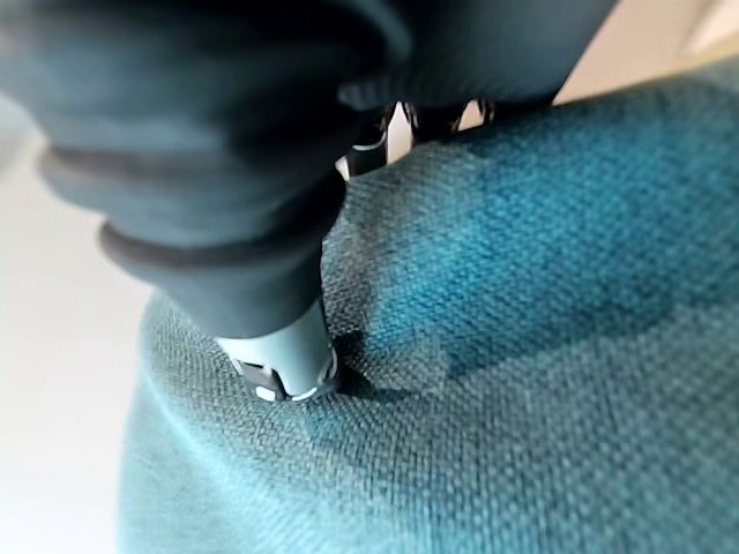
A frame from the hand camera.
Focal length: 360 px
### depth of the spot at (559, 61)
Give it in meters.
approximately 0.075 m

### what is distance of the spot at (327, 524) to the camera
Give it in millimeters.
approximately 113 mm

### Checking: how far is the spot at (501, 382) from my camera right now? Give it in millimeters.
approximately 94 mm

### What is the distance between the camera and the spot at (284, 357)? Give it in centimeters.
approximately 9.9 cm

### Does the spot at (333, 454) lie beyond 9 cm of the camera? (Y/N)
Y

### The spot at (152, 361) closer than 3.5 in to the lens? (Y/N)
N

